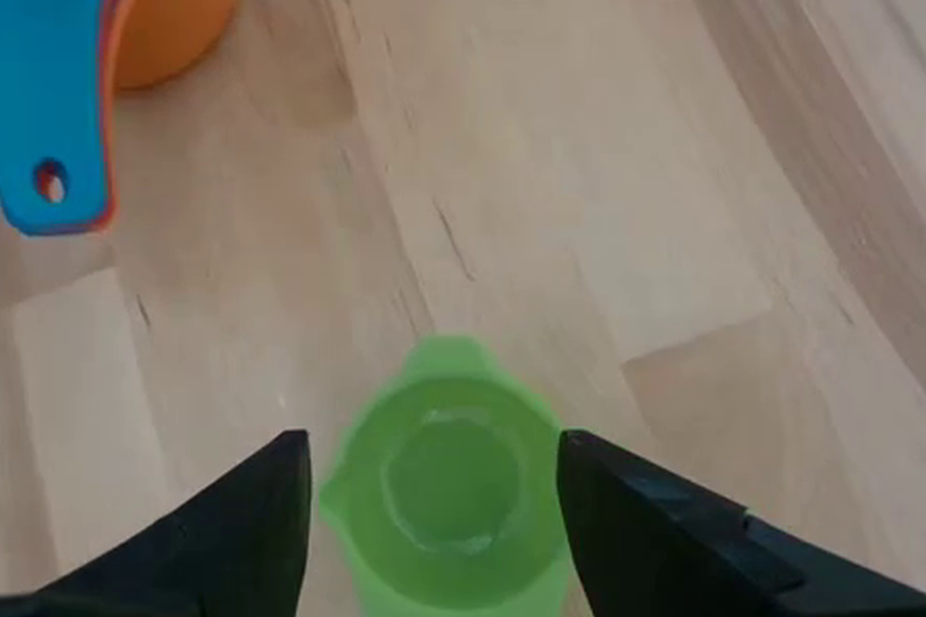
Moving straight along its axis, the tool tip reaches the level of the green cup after 54 mm.
